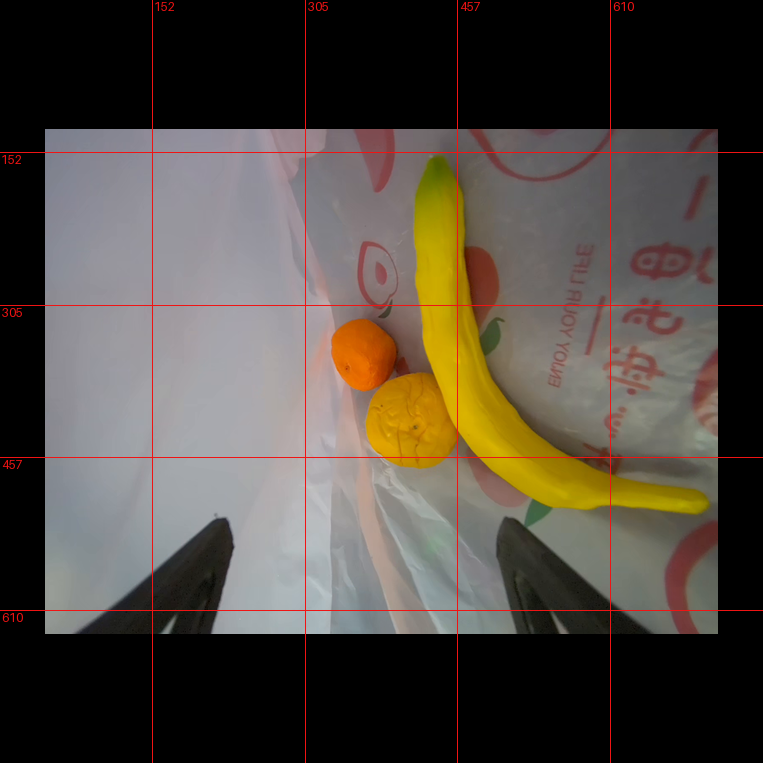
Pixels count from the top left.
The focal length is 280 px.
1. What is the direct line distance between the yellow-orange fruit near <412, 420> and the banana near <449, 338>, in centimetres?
5.9 cm
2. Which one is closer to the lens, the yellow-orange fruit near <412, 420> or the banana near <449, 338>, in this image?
the banana
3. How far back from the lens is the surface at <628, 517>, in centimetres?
16.0 cm
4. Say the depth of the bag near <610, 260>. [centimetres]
12.0 cm
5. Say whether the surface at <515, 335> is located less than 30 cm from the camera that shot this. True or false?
true
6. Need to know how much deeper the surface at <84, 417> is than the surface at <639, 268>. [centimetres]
27.7 cm
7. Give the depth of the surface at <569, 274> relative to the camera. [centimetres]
13.2 cm
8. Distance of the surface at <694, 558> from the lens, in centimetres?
14.4 cm
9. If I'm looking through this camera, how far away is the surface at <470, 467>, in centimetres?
23.5 cm
